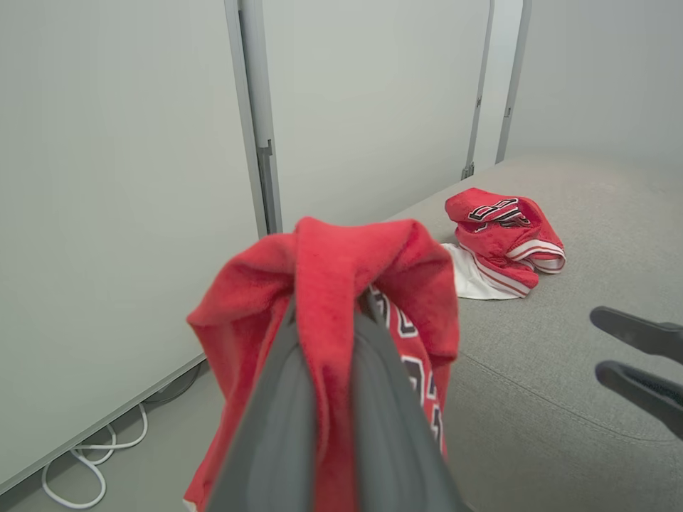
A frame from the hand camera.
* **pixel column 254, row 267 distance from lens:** 9.2 cm
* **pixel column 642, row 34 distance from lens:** 94.5 cm
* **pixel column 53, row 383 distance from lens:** 55.8 cm
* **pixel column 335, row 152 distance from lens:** 88.4 cm
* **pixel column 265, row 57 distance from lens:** 65.2 cm
